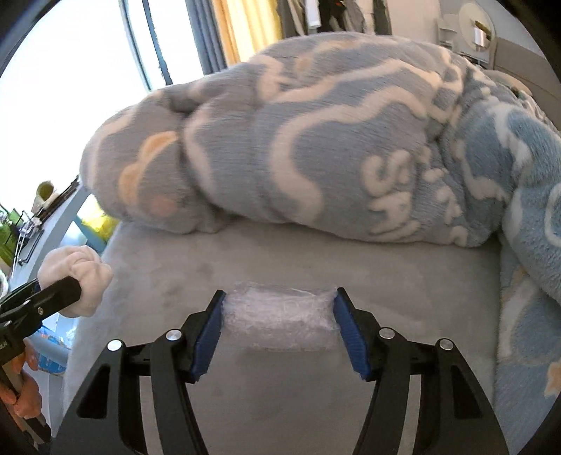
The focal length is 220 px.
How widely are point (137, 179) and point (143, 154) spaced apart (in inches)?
0.88

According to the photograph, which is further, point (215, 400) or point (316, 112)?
point (316, 112)

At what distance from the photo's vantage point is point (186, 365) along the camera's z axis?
0.204 ft

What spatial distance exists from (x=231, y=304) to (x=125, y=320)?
0.139 metres

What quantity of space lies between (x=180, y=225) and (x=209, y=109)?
12.0 cm

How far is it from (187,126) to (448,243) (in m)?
0.281

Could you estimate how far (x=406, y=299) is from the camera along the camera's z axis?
0.485 feet

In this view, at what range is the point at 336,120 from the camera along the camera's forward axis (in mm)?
142

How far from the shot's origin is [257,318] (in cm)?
10.2

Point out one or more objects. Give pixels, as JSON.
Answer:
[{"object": "crumpled clear plastic wrapper", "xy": [279, 322]}]

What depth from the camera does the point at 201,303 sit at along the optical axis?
6.67 inches

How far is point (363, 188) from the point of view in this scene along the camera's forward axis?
14.7cm

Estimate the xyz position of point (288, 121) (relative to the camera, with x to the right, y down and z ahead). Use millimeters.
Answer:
(7, -90, 151)

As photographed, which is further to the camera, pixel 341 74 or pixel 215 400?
pixel 341 74

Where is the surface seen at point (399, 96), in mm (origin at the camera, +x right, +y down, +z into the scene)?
(101, -118, 132)

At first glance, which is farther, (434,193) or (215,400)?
(434,193)

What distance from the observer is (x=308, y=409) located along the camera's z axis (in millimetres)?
105

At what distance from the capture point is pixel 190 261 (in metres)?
0.202
